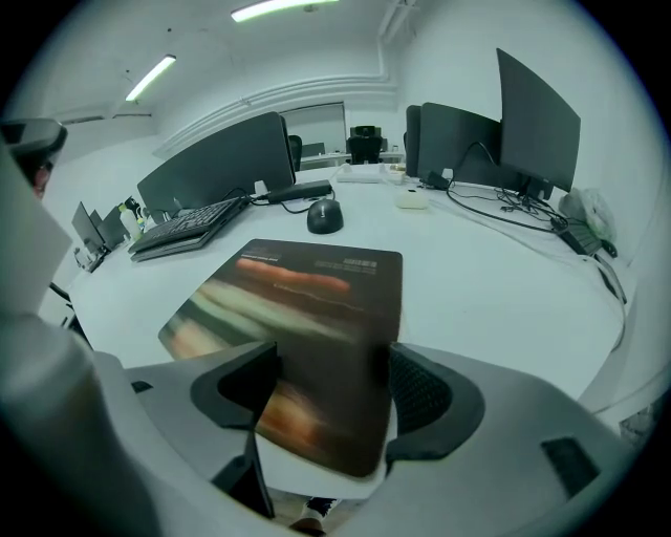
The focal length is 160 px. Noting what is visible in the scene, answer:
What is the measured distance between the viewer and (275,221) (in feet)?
1.014

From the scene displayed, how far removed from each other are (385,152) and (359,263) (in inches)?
119.23

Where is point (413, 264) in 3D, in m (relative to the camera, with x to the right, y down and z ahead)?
(0.091, -0.001, 0.170)

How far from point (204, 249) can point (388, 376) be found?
35.2 centimetres

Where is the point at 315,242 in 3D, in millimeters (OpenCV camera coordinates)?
(-28, -33, 227)

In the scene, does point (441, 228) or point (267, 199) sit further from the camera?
point (267, 199)

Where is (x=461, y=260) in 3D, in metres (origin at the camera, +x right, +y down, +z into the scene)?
(0.159, -0.006, 0.165)

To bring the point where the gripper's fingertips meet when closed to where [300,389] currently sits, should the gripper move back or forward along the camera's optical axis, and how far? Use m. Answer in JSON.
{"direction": "back", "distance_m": 0.019}

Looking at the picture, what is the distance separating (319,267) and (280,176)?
0.427m

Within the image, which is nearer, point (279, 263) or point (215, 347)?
point (215, 347)

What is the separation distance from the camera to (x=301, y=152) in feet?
3.153

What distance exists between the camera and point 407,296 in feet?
0.455

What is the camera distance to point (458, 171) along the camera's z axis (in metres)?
0.394

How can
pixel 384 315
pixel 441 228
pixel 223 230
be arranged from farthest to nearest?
pixel 223 230 > pixel 441 228 > pixel 384 315

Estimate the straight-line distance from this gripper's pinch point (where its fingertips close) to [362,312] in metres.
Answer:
0.041

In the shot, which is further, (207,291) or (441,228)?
(441,228)

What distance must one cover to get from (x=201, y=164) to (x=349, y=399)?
2.353 ft

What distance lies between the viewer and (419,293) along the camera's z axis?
0.139 meters

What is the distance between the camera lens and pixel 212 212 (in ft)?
0.925

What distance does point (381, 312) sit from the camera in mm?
128

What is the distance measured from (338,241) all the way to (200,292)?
198mm

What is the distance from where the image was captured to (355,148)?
1.987 metres

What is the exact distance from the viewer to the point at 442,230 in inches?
8.73

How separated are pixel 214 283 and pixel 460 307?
0.909 feet

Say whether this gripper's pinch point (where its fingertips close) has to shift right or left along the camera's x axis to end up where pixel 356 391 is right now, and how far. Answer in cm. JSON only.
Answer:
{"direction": "right", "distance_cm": 2.1}

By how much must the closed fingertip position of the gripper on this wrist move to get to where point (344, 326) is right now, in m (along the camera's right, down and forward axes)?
(0.015, -0.004, 0.015)

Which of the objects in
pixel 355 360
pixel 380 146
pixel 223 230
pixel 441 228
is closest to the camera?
pixel 355 360
